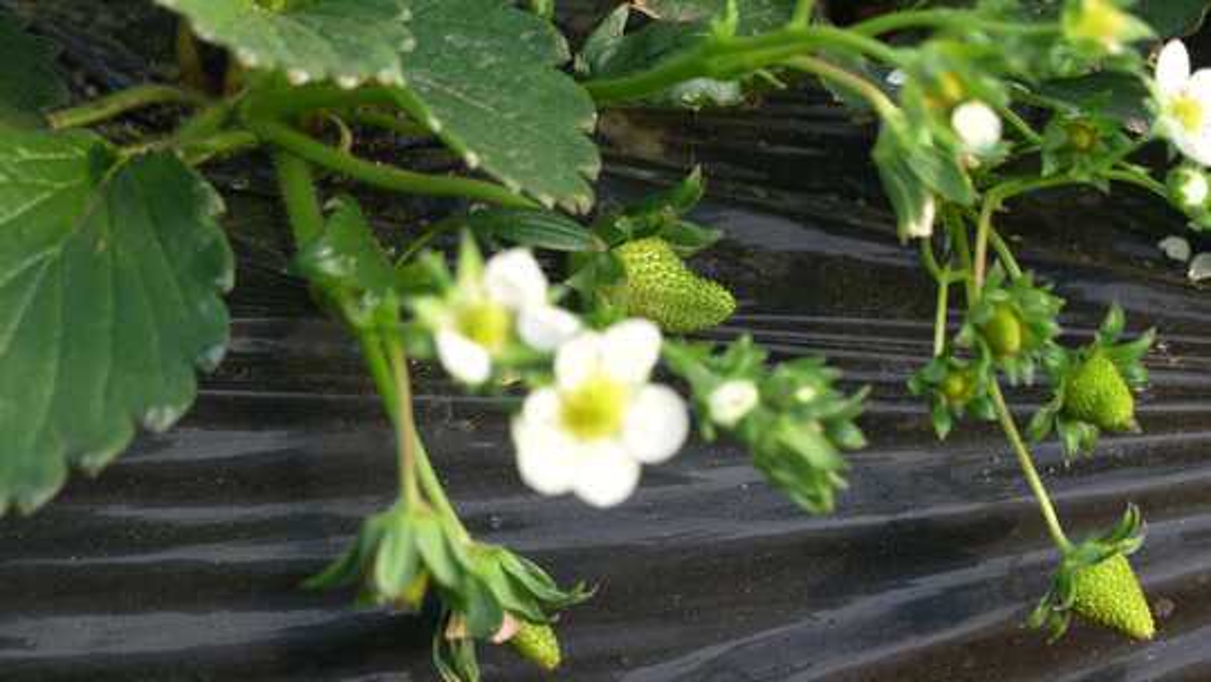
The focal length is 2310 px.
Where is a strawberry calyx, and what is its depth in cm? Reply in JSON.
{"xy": [1095, 389], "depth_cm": 43.2}
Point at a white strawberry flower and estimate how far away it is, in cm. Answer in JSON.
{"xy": [599, 418], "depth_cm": 34.8}
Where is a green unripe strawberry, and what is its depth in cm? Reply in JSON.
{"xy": [669, 290], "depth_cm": 44.2}
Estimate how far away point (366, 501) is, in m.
0.44
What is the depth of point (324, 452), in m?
0.44
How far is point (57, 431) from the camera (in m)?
0.38
